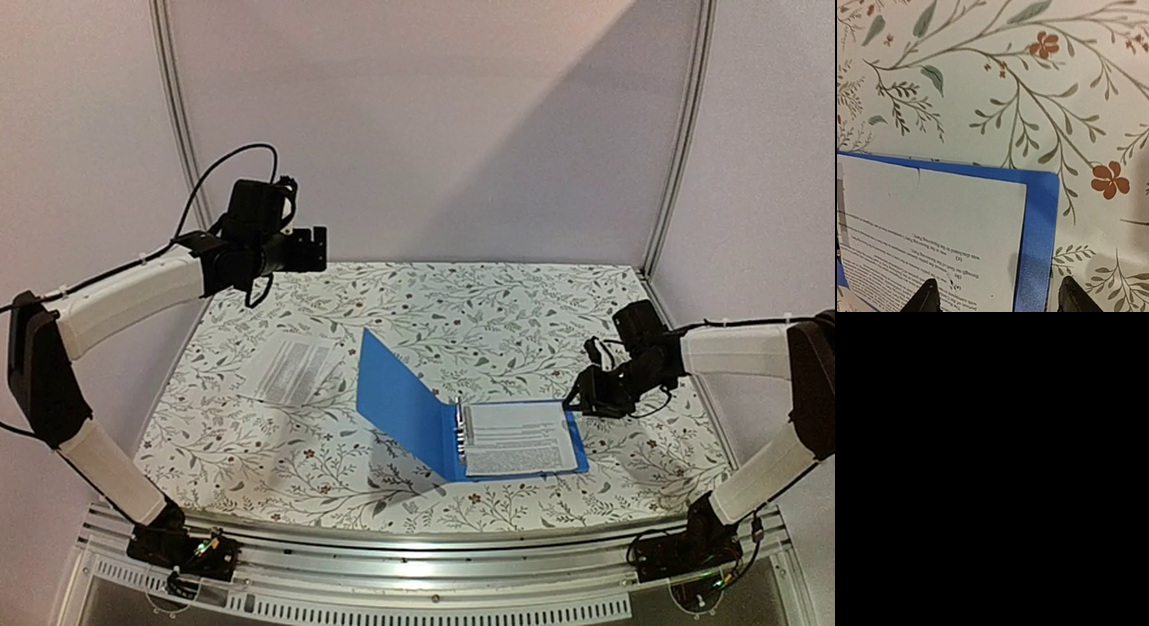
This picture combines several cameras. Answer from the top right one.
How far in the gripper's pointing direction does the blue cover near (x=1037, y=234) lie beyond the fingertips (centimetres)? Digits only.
4.2

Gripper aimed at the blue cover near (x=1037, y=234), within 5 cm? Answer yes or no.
yes

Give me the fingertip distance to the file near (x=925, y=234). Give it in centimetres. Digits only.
9.2

